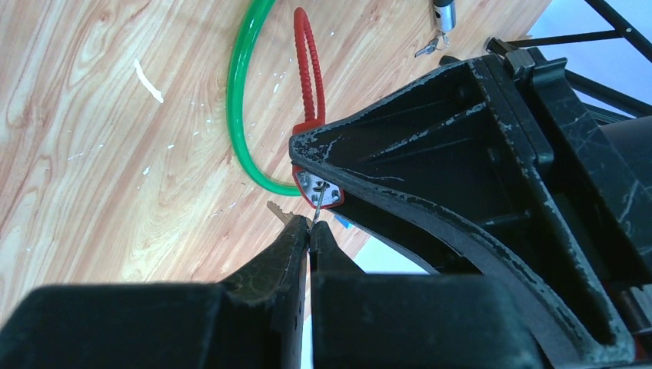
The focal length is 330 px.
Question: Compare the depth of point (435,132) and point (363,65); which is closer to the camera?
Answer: Point (435,132).

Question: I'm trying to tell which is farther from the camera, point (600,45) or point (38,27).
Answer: Point (600,45).

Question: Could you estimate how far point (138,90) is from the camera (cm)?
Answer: Approximately 21.0cm.

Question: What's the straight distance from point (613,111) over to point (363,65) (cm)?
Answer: Approximately 35.4cm.

